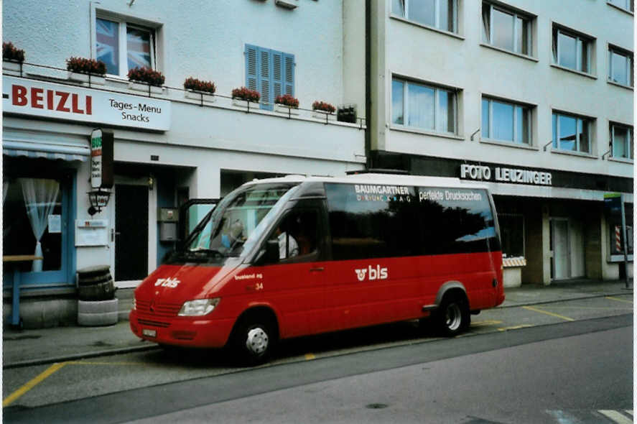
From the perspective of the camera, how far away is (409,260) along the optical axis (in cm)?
1126

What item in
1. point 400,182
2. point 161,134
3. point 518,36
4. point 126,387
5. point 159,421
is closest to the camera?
point 159,421

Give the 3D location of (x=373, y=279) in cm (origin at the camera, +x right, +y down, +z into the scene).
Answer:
(89, 109, 1070)

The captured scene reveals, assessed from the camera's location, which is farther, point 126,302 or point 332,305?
point 126,302

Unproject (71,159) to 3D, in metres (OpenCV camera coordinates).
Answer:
(-4.50, -0.96, 12.12)

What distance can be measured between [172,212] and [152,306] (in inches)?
223

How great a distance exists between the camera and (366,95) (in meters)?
17.9

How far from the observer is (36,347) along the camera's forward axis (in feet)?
33.3

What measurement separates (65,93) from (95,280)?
11.3 feet

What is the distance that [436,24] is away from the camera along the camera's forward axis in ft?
66.2

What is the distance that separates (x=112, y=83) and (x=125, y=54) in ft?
3.99

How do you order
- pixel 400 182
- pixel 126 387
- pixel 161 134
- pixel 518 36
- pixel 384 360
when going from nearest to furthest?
pixel 126 387, pixel 384 360, pixel 400 182, pixel 161 134, pixel 518 36

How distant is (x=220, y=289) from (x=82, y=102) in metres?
5.62

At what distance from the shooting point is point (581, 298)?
19.5m

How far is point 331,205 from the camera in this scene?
406 inches

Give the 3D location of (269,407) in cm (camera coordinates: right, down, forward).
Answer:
(-49, 197, 671)

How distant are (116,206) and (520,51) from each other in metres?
15.7

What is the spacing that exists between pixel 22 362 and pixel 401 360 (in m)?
5.21

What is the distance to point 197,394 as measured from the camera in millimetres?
7375

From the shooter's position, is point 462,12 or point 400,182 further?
point 462,12

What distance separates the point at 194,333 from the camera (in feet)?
28.2

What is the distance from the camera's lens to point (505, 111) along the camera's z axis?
74.6 feet
